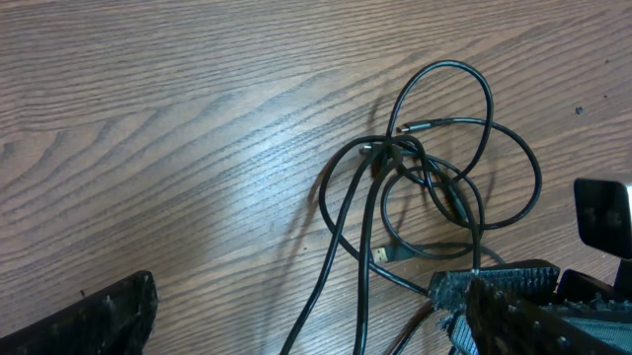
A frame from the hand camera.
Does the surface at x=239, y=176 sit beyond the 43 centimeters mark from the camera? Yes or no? No.
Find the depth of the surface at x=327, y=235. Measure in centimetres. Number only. 26.3
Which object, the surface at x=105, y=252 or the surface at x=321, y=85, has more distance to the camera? surface at x=321, y=85
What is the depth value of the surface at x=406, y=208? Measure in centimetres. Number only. 28.4
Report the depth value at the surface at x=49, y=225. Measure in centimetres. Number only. 21.2
